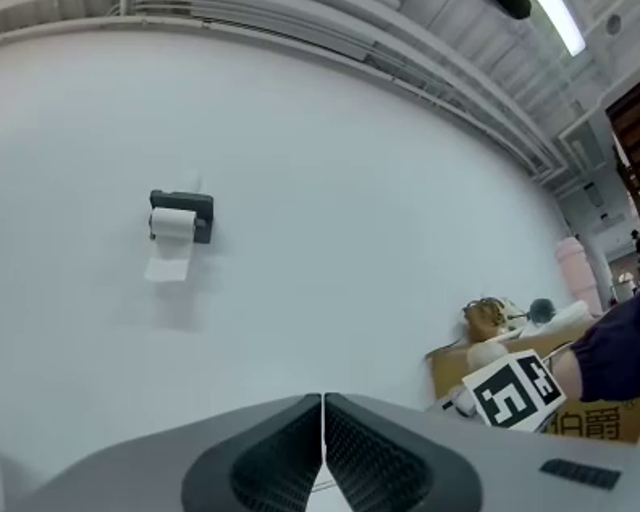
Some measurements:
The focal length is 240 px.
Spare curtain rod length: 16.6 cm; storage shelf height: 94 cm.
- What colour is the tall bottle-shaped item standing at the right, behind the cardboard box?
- It is pale pink.
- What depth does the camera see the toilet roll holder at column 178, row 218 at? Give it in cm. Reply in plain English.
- Roughly 54.0 cm from the viewpoint.
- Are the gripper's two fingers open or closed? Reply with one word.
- Closed
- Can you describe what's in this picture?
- A gripper points towards a white wall with a paper roll on a dark holder, while at the right an arm with a black-and-white patterned marker is near a cardboard box with various items on it.
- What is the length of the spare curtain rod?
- 16.6 cm
